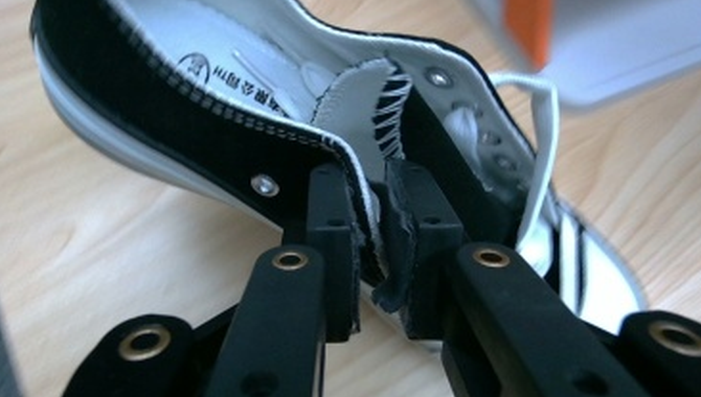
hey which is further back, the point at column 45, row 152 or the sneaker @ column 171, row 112 point at column 45, row 152
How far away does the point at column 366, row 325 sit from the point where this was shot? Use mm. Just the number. 195
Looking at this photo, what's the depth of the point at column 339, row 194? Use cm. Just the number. 9.5
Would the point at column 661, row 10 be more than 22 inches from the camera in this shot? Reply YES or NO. NO
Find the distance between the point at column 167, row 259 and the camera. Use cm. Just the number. 20.1
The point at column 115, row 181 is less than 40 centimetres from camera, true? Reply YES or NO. YES
